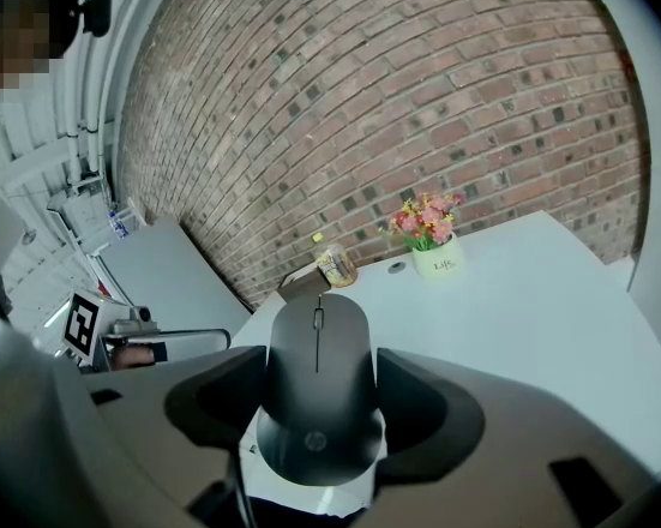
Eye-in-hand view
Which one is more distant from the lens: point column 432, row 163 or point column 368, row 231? Point column 368, row 231.
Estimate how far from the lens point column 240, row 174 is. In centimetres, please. 66.4 cm.
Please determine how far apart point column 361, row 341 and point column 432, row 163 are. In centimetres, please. 54.2 cm.
